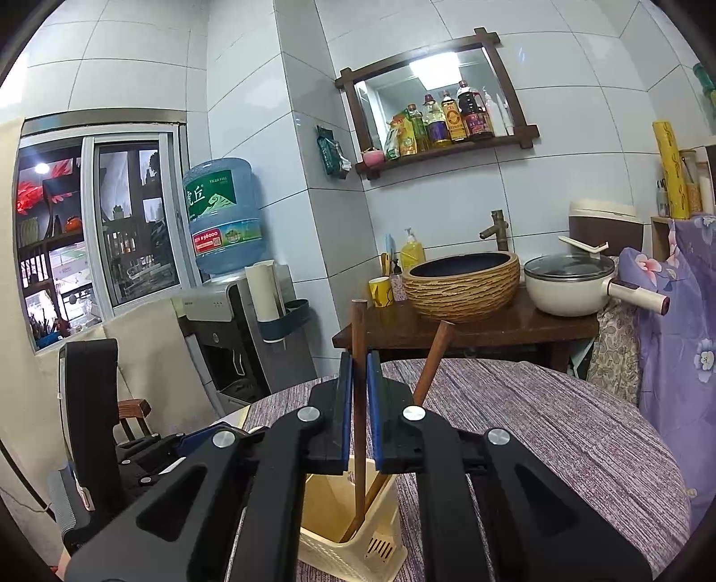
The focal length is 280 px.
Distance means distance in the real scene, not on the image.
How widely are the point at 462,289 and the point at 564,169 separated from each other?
2.289 feet

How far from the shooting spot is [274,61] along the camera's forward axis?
0.742 m

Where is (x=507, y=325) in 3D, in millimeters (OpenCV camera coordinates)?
(392, 93, 643)

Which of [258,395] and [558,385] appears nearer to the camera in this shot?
[558,385]

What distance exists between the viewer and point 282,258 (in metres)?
0.966

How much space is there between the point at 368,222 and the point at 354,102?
1.875ft

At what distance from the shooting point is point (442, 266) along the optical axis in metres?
0.978

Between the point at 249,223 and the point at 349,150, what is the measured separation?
22.30 inches

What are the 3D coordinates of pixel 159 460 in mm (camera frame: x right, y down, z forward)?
(-142, 123, 130)

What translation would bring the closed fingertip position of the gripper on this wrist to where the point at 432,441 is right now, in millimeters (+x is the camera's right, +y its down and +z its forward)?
(19, 4, -65)

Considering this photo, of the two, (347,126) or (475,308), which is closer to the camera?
(475,308)

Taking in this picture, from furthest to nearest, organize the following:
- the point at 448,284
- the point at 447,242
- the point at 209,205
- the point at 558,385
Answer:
the point at 447,242, the point at 209,205, the point at 448,284, the point at 558,385

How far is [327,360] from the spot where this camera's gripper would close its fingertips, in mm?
911

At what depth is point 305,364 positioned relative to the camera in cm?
100.4

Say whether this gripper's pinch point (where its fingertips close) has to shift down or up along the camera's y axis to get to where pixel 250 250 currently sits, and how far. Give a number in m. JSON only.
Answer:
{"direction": "up", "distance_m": 0.167}

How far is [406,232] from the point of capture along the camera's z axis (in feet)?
3.742

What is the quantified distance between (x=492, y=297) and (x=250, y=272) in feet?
2.200

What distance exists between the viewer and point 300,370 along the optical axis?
974 mm

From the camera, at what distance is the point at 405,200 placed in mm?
1104

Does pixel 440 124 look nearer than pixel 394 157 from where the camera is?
Yes

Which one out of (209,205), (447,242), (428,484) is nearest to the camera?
(428,484)

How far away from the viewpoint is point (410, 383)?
0.508 meters

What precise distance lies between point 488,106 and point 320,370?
119.7cm

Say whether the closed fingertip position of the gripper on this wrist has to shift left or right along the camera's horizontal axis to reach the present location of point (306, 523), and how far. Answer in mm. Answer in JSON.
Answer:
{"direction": "left", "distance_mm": 43}

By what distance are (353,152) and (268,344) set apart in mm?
881

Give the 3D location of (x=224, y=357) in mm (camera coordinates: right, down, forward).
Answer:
(-489, 247, 907)

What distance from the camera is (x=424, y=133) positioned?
0.919 metres
